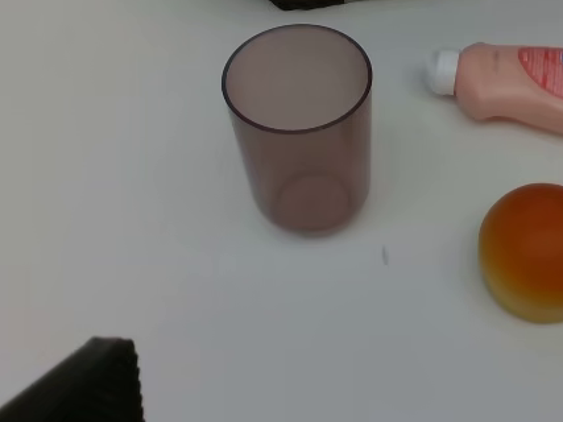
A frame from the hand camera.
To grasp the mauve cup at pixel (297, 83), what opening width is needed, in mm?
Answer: Around 63 mm, I'd say.
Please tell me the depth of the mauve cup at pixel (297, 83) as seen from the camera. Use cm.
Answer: It's 39.1 cm away.
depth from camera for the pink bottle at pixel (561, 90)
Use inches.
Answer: Close to 17.7 in.
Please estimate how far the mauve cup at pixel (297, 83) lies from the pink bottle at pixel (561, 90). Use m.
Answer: Somewhere around 0.153 m.
